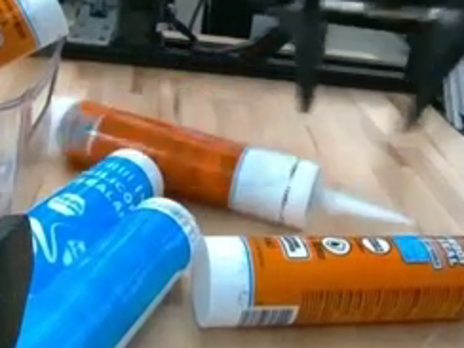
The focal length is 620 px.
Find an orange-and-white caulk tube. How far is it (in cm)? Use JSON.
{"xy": [251, 179], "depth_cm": 42.7}
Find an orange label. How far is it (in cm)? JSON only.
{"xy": [328, 278], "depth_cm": 32.1}
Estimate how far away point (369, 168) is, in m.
0.555
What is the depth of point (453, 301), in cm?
34.1
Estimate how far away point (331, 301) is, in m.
0.321
